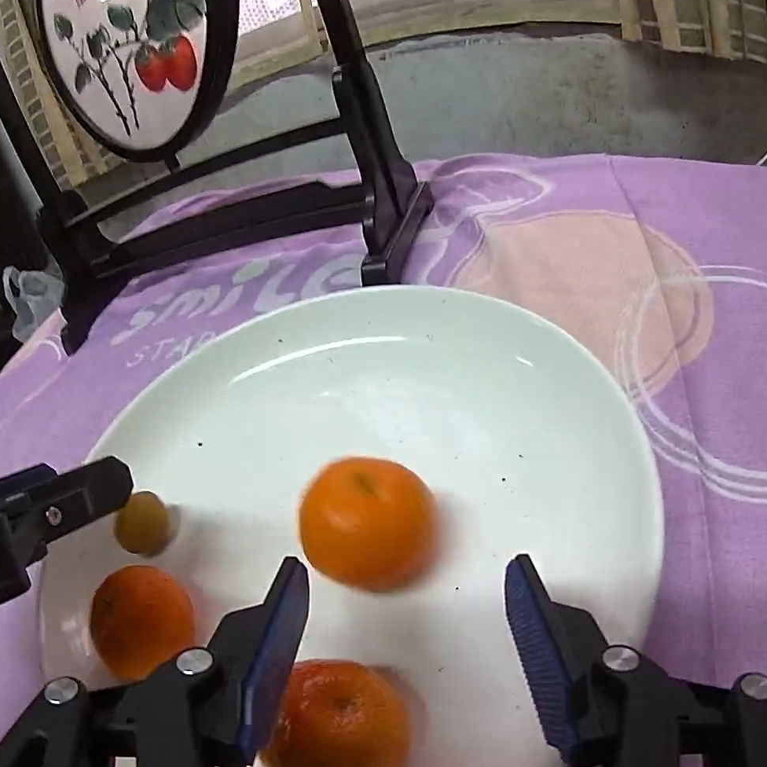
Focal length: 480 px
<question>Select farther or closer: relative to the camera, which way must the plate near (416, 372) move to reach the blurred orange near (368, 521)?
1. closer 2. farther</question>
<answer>1. closer</answer>
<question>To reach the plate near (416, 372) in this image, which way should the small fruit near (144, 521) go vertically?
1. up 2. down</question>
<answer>1. up</answer>
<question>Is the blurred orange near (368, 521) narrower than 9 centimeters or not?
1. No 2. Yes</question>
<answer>2. Yes</answer>
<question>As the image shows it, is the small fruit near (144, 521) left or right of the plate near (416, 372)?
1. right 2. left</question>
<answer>2. left</answer>
